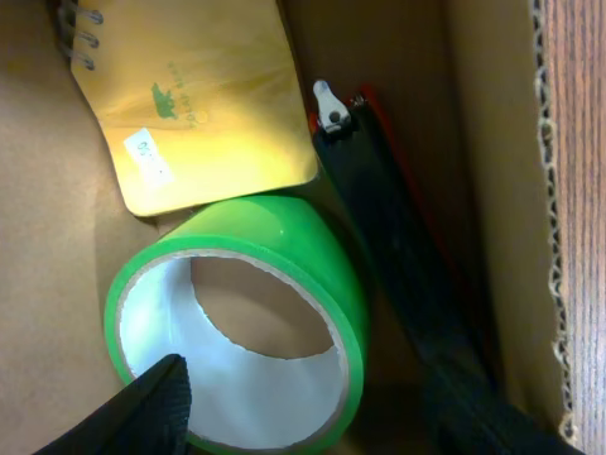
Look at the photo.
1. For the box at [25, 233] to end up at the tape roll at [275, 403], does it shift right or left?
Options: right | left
right
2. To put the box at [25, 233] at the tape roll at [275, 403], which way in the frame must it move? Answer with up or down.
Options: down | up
down
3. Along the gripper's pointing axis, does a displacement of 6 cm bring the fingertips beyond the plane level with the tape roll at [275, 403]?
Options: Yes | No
Yes
